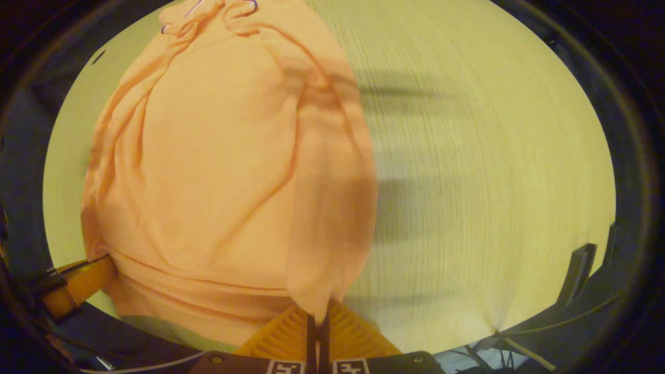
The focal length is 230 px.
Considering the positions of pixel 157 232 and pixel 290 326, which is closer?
pixel 290 326

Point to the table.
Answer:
(482, 183)

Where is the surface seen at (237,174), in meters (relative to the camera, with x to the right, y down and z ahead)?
(-0.057, -0.010, 0.123)

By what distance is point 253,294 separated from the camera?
12.1cm

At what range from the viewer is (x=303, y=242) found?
120 mm

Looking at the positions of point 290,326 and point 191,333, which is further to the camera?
point 191,333

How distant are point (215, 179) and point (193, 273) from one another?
78 mm

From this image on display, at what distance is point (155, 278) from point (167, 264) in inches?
1.10

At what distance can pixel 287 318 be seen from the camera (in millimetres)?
96

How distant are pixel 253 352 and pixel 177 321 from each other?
13.7cm

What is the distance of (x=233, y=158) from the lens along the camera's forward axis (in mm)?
124

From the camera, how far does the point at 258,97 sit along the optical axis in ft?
0.41

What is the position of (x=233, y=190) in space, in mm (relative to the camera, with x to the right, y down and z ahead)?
(-59, 2, 122)

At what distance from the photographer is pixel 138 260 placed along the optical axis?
0.12m

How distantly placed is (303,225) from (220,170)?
6.4cm

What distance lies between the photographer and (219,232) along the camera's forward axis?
0.397 feet

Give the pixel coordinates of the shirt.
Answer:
(221, 163)

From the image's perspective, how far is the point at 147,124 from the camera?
4.94 inches
